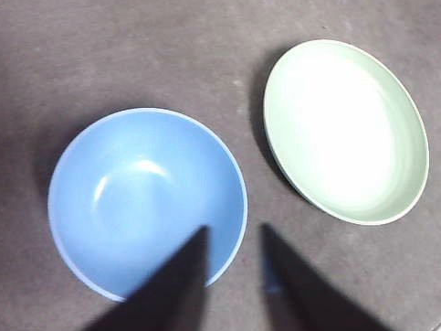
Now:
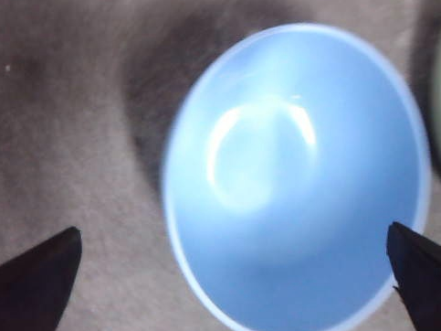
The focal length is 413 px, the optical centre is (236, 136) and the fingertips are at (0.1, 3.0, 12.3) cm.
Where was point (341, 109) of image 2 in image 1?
[186, 159]
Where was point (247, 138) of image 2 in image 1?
[122, 191]
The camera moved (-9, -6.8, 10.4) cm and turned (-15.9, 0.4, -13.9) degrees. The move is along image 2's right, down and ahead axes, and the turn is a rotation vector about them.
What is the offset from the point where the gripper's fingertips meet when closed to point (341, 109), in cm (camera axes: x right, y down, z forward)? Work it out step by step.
Match in image 1: (186, 159)
Lens distortion: small
Without the rotation = (186, 159) rotated by (15.9, -0.4, 13.9) degrees = (192, 30)
Disparity in x = 192 - 341 = -149 px
Pixels from centre = 192 - 236 = -44 px
Depth = (focal length * move right - pixels from centre * move ahead) / disparity = (413 * (-9) - (-44) * 10.4) / (-149) = (-3717 - (-457.6)) / (-149) = -3259.4 / (-149) = 21.9 cm
Right of the camera = (x - centre x) * depth / focal length = (341 - 236) * 21.9 / 413 = 5.6 cm
Down from the camera = (y - centre y) * depth / focal length = (109 - 136) * 21.9 / 413 = -1.4 cm
Offset = (right, down, depth) - fingertips = (5.6, -1.4, 21.9) - (0.1, 3.0, 12.3) = (5.5, -4.4, 9.6) cm
Between the fingers? no
